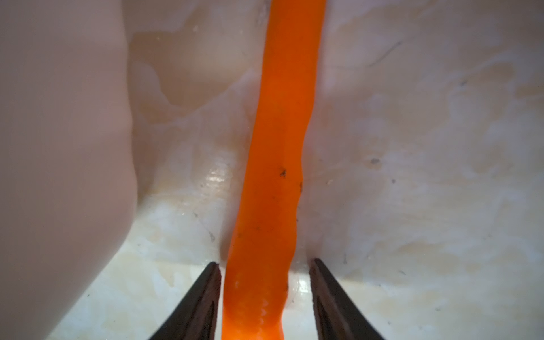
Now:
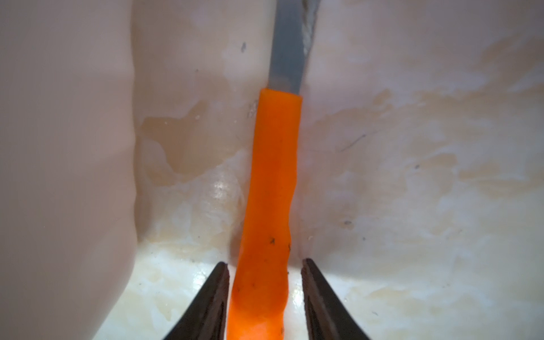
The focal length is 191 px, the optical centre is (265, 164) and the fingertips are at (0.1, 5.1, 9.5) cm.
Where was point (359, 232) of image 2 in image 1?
[388, 173]
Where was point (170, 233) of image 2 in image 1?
[169, 182]
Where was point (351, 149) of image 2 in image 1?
[382, 62]
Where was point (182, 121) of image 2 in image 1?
[178, 35]
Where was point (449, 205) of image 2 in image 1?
[500, 134]
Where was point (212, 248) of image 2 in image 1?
[217, 199]
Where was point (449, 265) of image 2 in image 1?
[493, 212]
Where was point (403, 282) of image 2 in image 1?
[437, 234]
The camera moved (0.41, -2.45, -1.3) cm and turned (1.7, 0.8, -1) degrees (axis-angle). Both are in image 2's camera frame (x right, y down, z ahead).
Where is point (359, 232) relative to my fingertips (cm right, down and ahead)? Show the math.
Match in image 1: (388, 173)
Lens distortion: small
Corrected for the turn = (388, 173) rotated by (-1.7, -0.8, 1) degrees = (384, 181)
Parallax in y = 181 - 232 = -51 px
Pixels from centre = 181 - 164 = 17 px
Depth = (focal length * move down - pixels from centre * move ahead) / parallax = (191 * (-2.45) - 17 * (-1.3)) / (-51) = (-467.95 - (-22.1)) / (-51) = -445.85 / (-51) = 8.7 cm
Right of the camera ~ 4.3 cm
Down from the camera ~ 2.9 cm
From the fingertips = (right, down, depth) - fingertips = (4.3, 2.9, 8.7) - (0.1, 5.1, 9.5) = (4.2, -2.2, -0.8) cm
Between the fingers? no
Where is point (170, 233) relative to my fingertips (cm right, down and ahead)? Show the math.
Match in image 1: (169, 182)
Lens distortion: small
Corrected for the turn = (169, 182) rotated by (-1.7, -0.8, 1) degrees = (165, 186)
Parallax in y = 186 - 233 = -47 px
Pixels from centre = 186 - 164 = 22 px
Depth = (focal length * move down - pixels from centre * move ahead) / parallax = (191 * (-2.45) - 22 * (-1.3)) / (-47) = (-467.95 - (-28.6)) / (-47) = -439.35 / (-47) = 9.3 cm
Right of the camera ~ -4.7 cm
Down from the camera ~ 3.2 cm
From the fingertips = (right, down, depth) - fingertips = (-4.7, 3.2, 9.3) - (0.1, 5.1, 9.5) = (-4.8, -1.9, -0.2) cm
Between the fingers? maybe
